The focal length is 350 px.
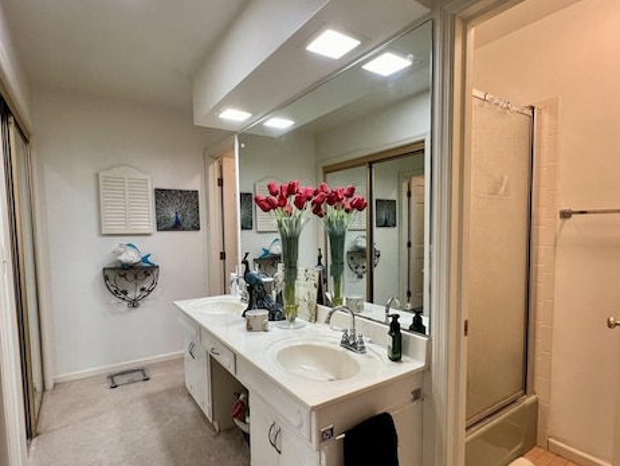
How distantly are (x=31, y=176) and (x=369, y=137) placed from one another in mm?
2864

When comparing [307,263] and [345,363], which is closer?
[345,363]

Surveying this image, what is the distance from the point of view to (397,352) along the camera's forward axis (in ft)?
4.95

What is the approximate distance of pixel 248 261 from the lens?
298 centimetres

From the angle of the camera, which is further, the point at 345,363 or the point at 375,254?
the point at 375,254

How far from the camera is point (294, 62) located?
187 centimetres

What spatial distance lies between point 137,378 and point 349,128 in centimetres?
296

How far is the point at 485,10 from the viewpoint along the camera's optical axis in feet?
4.42

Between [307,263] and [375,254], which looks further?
[307,263]

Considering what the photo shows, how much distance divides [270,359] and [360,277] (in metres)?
0.77

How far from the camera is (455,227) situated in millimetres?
1409

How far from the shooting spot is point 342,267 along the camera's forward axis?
2121 millimetres

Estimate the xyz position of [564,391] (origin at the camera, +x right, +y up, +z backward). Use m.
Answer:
(1.56, -0.97, -2.03)

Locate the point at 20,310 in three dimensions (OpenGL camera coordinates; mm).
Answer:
(-1913, -526, -2310)

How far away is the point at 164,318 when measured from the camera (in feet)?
12.0

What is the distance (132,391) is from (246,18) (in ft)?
9.84

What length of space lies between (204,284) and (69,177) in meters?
1.61

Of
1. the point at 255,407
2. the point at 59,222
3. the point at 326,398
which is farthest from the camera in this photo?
the point at 59,222

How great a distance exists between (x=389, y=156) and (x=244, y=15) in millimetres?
1161

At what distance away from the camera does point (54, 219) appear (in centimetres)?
318

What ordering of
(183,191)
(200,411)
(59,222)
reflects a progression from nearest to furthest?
1. (200,411)
2. (59,222)
3. (183,191)

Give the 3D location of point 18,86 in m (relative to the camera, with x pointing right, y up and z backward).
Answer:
(-1.86, 0.92, -2.32)

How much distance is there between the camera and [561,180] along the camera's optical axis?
2.05 metres
